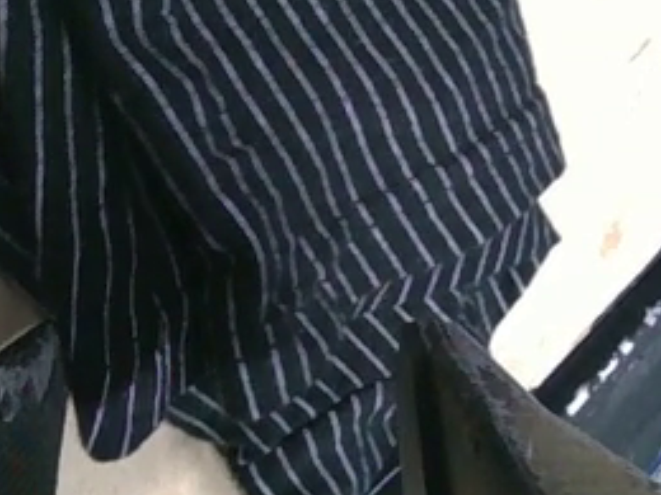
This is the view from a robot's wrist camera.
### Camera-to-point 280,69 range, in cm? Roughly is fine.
15cm

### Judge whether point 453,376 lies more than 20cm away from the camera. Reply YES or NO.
NO

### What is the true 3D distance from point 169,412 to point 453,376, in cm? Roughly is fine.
6cm

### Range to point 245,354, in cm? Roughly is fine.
16cm

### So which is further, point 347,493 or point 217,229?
Point 347,493

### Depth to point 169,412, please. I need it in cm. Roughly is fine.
18cm

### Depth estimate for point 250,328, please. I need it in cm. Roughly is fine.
16cm

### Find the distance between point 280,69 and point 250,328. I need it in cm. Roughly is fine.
4cm

